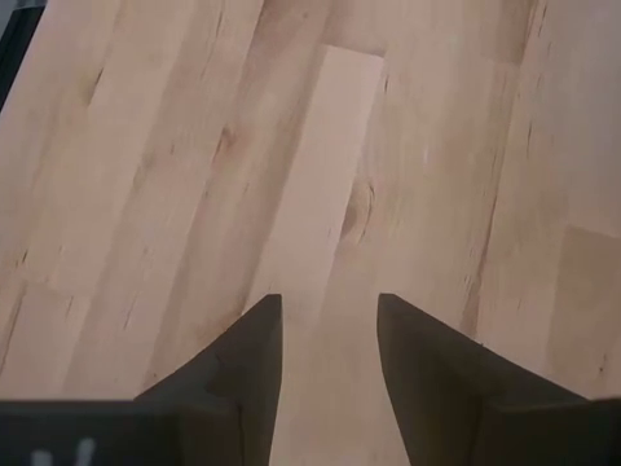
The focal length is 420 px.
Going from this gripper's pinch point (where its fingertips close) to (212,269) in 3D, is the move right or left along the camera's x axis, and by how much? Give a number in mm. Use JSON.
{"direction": "left", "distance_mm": 67}

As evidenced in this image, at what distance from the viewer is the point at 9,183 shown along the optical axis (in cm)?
26.6

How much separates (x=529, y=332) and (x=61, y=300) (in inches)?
11.45

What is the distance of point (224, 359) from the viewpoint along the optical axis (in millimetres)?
69

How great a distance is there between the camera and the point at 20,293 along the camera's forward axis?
25.4cm

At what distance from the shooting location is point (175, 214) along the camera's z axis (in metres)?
0.266

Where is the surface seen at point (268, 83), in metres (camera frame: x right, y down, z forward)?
(-0.029, -0.102, 0.286)

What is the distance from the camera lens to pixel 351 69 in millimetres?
290

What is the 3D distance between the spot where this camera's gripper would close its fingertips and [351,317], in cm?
15.4

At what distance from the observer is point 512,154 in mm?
283

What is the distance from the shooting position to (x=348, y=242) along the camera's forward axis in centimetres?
26.7

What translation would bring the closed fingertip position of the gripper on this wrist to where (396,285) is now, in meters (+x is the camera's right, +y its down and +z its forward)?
(0.047, 0.013, 0.154)

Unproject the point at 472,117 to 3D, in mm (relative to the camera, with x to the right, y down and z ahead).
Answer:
(109, -78, 287)

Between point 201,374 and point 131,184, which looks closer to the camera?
point 201,374

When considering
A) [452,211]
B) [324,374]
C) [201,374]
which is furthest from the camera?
[452,211]

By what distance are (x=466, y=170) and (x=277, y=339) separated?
0.227 meters

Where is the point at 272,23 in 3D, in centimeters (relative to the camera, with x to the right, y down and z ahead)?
(-2.7, -14.7, 29.5)

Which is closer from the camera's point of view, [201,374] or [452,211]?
[201,374]

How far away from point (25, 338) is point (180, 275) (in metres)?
0.102

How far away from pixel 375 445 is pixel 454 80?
242mm

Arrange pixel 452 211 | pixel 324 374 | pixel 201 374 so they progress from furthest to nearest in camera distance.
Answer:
1. pixel 452 211
2. pixel 324 374
3. pixel 201 374

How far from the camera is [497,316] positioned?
26.3cm

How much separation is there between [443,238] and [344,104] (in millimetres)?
110

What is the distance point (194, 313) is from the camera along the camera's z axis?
0.839ft

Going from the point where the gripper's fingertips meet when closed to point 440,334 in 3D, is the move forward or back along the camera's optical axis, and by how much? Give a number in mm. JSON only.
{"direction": "back", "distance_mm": 27}

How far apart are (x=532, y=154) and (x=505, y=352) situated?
0.130m

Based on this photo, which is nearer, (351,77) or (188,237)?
(188,237)
